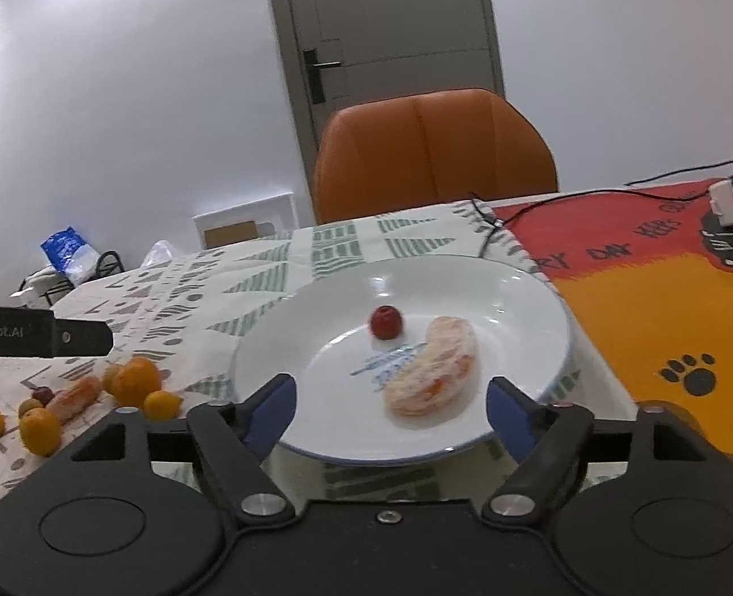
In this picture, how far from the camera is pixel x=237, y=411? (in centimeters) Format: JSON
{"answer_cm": 9.9}
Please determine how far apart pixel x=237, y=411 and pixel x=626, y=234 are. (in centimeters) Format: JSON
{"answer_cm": 44.8}
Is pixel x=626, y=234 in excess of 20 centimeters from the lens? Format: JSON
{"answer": true}
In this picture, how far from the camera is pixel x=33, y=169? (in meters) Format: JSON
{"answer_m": 1.581}
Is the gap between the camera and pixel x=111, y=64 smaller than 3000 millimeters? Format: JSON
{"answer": true}
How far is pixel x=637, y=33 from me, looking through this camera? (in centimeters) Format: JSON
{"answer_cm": 66.3}
